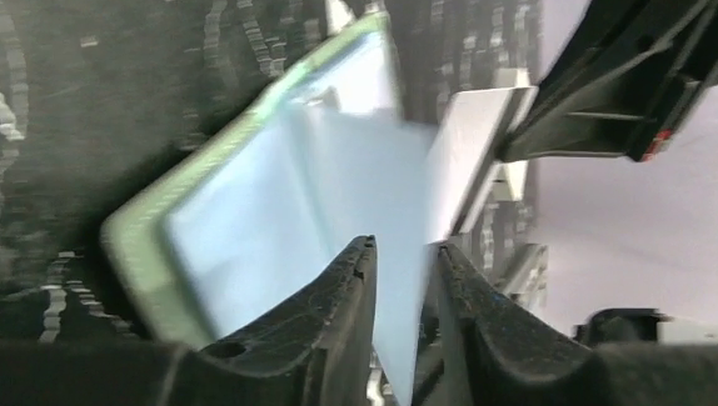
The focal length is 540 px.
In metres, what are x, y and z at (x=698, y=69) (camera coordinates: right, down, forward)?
(0.162, -0.064, 0.240)

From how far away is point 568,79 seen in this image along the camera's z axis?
241 millimetres

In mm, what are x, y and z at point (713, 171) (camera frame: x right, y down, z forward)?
(440, -38, 626)

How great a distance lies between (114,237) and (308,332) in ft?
0.193

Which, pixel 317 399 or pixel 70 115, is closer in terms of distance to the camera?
pixel 317 399

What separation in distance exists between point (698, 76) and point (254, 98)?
0.684ft

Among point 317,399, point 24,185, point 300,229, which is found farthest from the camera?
point 300,229

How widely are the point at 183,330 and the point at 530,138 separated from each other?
17.1 cm

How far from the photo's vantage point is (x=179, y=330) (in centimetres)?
13.9

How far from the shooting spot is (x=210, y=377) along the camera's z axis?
42mm

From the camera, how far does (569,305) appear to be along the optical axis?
0.742 meters

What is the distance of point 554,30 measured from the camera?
2.237ft

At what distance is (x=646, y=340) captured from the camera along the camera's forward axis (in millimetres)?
429

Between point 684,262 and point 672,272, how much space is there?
2.1 cm

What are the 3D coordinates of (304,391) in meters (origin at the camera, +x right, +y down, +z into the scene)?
(-0.006, 0.022, 0.064)

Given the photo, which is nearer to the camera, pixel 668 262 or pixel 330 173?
pixel 330 173

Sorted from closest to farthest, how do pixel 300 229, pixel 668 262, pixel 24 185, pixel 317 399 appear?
pixel 317 399 < pixel 24 185 < pixel 300 229 < pixel 668 262

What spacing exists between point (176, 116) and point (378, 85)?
9.9 cm

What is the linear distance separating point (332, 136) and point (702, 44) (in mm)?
185

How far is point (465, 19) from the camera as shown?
37.7 centimetres

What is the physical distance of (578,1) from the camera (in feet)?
2.177

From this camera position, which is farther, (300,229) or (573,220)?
(573,220)

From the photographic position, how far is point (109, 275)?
0.433ft
